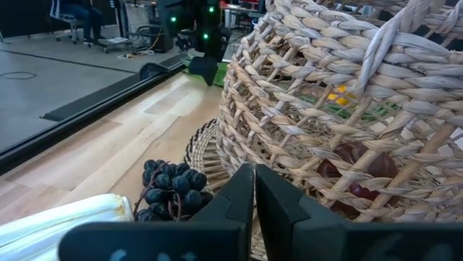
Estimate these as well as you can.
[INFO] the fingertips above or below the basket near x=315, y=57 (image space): below
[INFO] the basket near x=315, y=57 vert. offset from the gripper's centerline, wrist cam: 5.0 centimetres up
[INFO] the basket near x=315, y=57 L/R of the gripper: right
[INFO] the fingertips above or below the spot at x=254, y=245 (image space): above
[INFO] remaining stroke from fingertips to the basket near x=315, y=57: 5.2 centimetres
